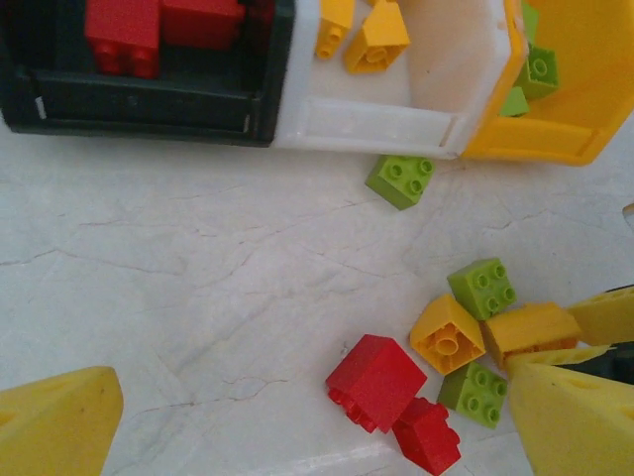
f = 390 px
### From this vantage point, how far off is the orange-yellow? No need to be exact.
9 in.

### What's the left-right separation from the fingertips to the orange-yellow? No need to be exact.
Right by 3 in.

